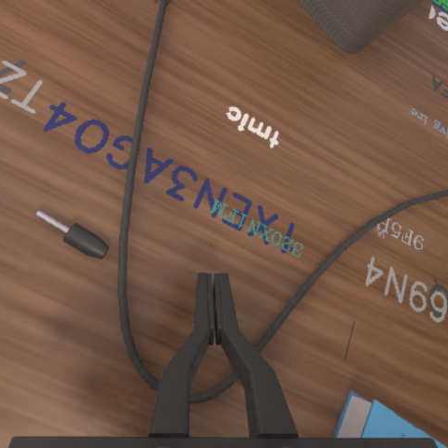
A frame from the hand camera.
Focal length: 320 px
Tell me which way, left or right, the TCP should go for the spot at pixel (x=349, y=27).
right
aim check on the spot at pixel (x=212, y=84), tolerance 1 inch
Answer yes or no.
no
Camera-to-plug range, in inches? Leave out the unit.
6.0
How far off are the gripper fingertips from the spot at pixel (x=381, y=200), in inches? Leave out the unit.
5.6
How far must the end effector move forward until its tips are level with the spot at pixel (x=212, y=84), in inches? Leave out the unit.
4.5
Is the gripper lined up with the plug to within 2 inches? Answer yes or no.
no
